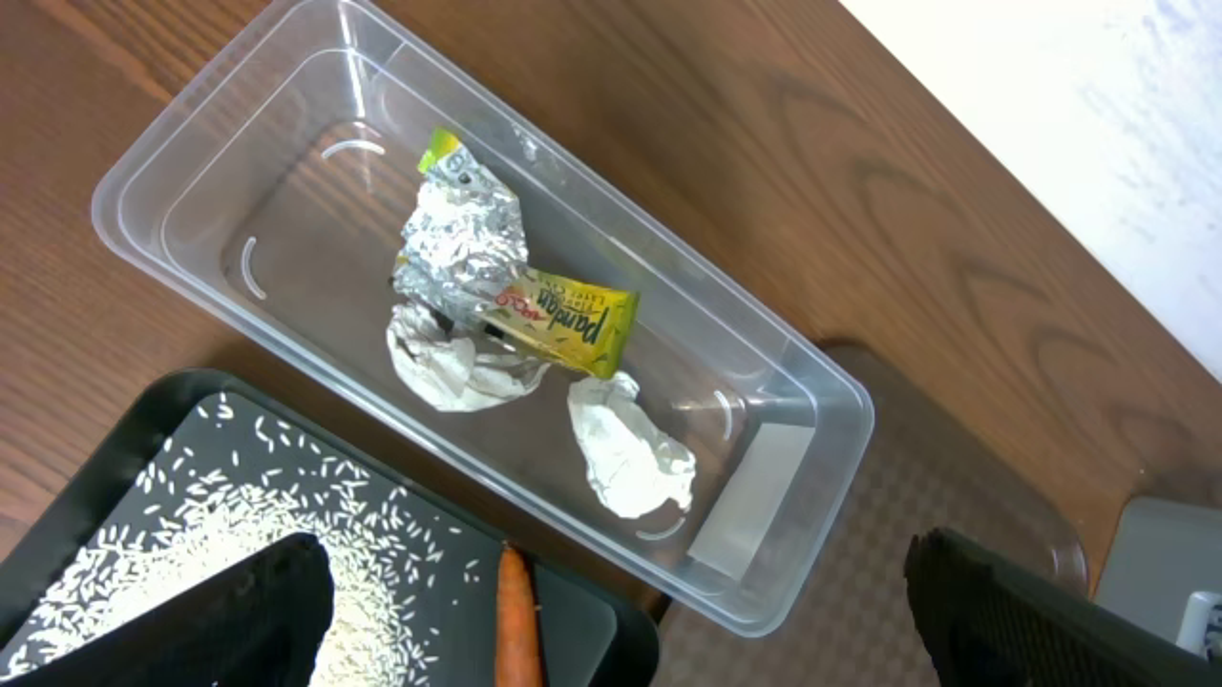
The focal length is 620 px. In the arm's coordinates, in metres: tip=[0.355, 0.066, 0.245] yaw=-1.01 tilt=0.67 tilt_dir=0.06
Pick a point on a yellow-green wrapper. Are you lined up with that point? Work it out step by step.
Yellow-green wrapper: at (564, 319)
Going straight down, the gripper lands at: (449, 464)
Gap right in the image ≈ 0.054 m
Gap up in the image ≈ 0.073 m
Image right, in the arm's axes = (cos(yaw), sin(yaw)) = (cos(-1.01), sin(-1.01)) = (0.532, -0.847)
Image up, in the arm's axes = (-sin(yaw), cos(yaw)) = (0.847, 0.532)
Move = gap right · image right + gap up · image up = 0.054 · (0.532, -0.847) + 0.073 · (0.847, 0.532) = (0.091, -0.007) m
New position = tip + move = (0.355, 0.066) + (0.091, -0.007) = (0.446, 0.059) m
Distance to move = √(0.091² + (-0.007)²) = 0.091 m
Lined up (within 0.02 m)? 0.091 ≥ 0.02, so no
